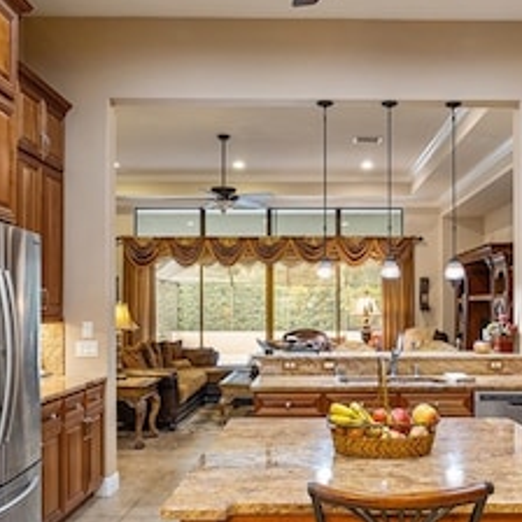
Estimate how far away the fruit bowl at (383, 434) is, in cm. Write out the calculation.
Opposite edges: (326, 420), (439, 422)
Physical span ≈ 38.2 cm
Span in the image = sqrt((439 - 326)^2 + (422 - 420)^2) = 113 px
Focal length ≈ 650 px
Depth = focal length * physical span / span in the image = 650 * 38.2 / 113 = 219.7 cm
